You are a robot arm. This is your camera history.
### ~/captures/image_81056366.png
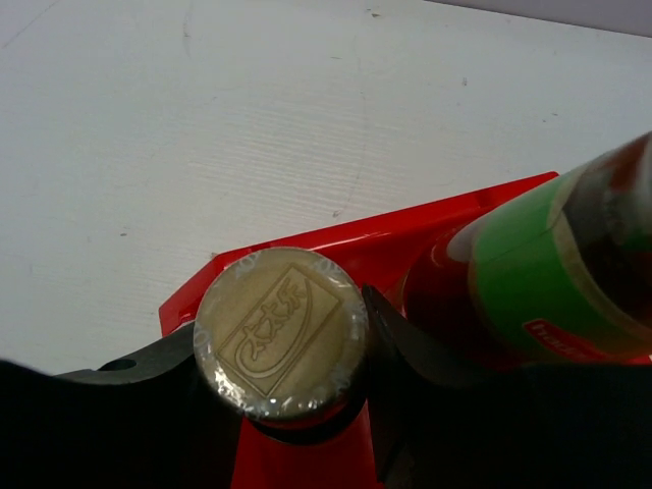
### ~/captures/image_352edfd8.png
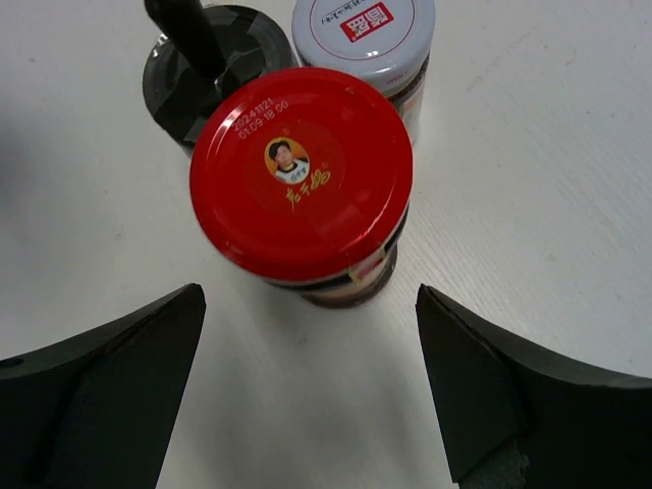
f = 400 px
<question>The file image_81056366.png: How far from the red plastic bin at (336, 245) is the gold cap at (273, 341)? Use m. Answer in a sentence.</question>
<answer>Going straight from the gold cap at (273, 341) to the red plastic bin at (336, 245) covers 0.076 m.</answer>
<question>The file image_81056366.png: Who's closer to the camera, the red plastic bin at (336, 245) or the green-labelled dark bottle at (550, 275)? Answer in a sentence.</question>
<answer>Between the red plastic bin at (336, 245) and the green-labelled dark bottle at (550, 275), the one that comes first in depth is the green-labelled dark bottle.</answer>
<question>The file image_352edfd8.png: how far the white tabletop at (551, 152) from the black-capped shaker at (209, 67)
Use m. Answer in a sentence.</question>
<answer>The segment joining the white tabletop at (551, 152) and the black-capped shaker at (209, 67) has a length of 0.202 m.</answer>
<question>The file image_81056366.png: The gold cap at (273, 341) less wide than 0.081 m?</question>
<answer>yes</answer>
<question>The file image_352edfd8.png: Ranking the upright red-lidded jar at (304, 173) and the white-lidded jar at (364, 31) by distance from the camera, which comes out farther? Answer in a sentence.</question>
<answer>Looking at the upright red-lidded jar at (304, 173) and the white-lidded jar at (364, 31), the one further back is the white-lidded jar.</answer>
